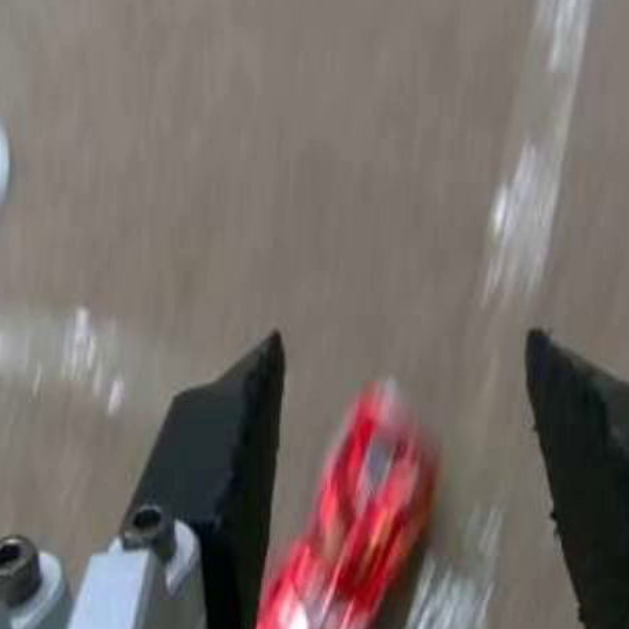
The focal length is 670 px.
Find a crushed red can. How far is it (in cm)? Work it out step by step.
Location: (350, 550)
Opposite edges: (305, 534), (397, 580)
Apparent size = sqrt((397 - 305)^2 + (580 - 534)^2) = 103 px
Actual size: about 5.8 cm
Distance = focal length * actual size / apparent size = 670 * 5.8 / 103 = 37.7 cm
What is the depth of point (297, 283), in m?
0.508
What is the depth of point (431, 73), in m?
0.578
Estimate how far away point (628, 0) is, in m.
0.575
